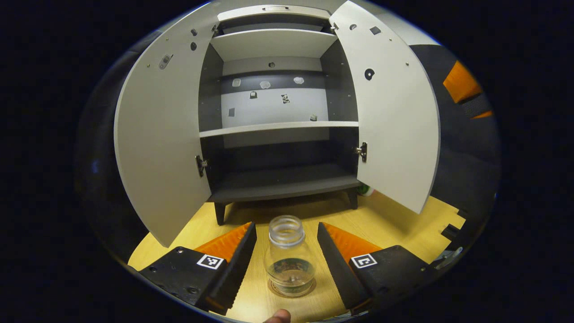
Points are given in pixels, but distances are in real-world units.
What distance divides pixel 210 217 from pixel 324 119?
685 millimetres

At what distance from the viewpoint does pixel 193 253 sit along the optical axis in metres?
0.06

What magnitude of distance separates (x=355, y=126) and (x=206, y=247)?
0.45 metres

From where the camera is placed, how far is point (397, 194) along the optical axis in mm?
243

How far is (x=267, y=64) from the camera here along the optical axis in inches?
20.75

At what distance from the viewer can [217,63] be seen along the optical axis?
42.3 cm

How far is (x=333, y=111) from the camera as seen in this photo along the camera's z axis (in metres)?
0.56

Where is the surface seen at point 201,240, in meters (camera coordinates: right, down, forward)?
(-0.251, 0.259, 0.314)

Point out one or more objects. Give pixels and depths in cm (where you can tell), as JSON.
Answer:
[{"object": "coaster", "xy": [292, 295]}, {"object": "cabinet", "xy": [278, 130]}, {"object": "wooden table", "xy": [394, 224], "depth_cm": 31.0}]

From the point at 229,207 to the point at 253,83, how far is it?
614 mm

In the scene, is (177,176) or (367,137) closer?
(177,176)

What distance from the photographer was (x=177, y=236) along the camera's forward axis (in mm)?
304

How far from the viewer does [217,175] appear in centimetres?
45.2

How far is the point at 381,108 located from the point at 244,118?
525 millimetres

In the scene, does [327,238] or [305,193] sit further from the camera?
[305,193]

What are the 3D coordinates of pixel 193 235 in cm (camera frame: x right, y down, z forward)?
(-29.3, 25.7, 32.8)

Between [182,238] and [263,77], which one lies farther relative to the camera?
[263,77]

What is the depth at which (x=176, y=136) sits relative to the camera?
218 millimetres
